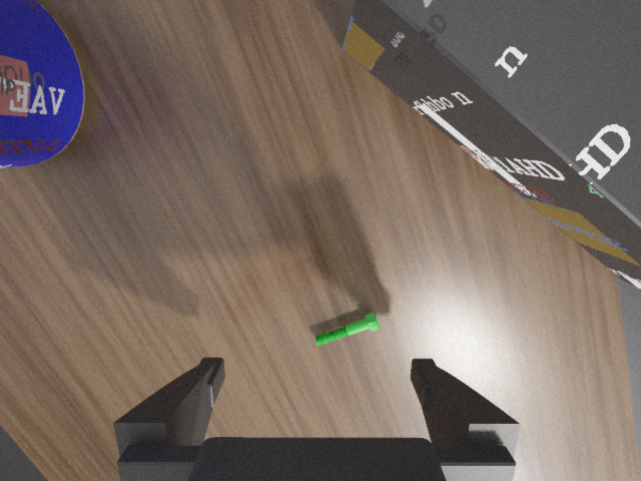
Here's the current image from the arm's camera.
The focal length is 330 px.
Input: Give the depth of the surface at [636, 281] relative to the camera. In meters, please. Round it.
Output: 0.14 m
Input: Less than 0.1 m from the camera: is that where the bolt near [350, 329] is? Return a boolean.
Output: false
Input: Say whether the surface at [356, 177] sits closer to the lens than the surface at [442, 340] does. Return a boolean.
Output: true
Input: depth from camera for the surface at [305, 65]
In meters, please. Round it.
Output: 0.13 m
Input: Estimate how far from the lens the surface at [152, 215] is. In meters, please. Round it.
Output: 0.14 m
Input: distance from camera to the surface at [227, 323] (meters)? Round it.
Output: 0.16 m
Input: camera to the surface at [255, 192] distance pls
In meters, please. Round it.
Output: 0.14 m
